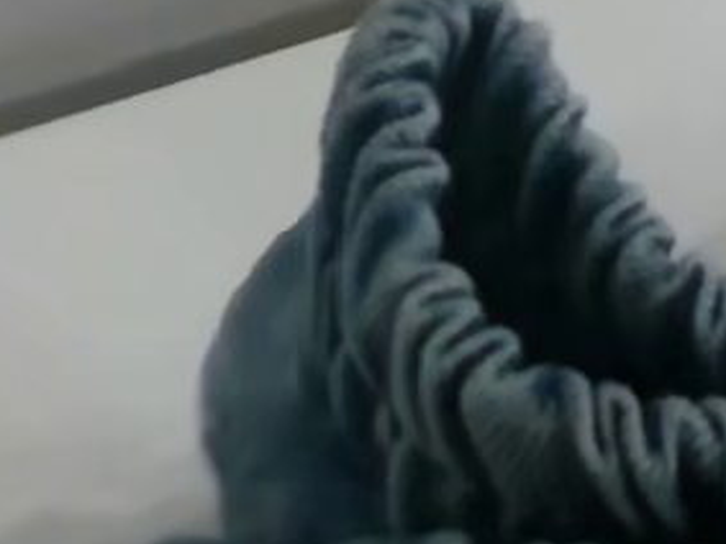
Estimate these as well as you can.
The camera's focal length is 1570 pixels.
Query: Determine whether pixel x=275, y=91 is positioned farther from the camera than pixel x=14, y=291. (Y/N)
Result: Y
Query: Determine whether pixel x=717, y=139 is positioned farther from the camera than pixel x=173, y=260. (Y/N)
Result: Y
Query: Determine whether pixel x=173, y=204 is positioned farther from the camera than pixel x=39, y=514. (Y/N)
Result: Y
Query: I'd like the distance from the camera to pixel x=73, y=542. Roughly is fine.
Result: 18 inches
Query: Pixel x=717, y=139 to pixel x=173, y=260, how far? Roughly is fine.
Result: 10 inches
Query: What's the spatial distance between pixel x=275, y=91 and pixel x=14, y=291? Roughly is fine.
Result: 5 inches
